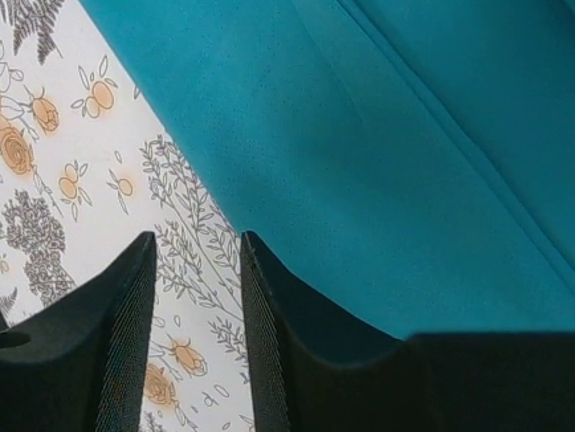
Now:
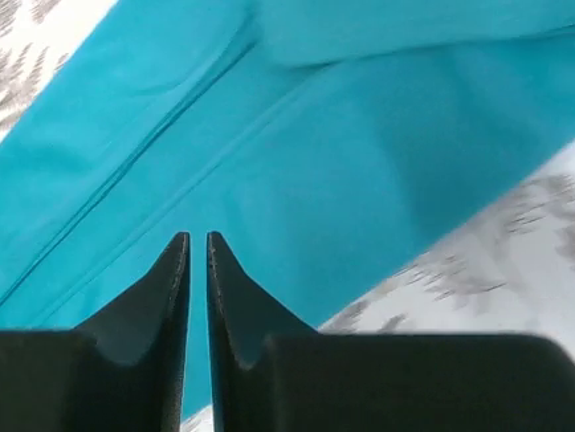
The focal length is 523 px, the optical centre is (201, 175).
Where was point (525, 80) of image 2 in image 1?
out of view
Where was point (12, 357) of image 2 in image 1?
on the gripper
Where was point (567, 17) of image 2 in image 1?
out of view
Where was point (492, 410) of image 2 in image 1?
on the gripper
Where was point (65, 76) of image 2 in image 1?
out of view
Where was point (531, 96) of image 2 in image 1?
out of view
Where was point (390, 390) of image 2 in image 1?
on the gripper
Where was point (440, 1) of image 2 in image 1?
out of view
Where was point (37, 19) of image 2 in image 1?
out of view
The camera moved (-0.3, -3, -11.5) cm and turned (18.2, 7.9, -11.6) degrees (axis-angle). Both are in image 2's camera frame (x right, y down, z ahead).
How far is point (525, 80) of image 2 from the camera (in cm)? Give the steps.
In image 1: out of view, so can't triangulate
Depth by eye ≈ 21.6 cm
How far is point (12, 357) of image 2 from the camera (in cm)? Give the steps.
In image 1: it moves with the camera, so can't triangulate
Depth by eye ≈ 3.3 cm
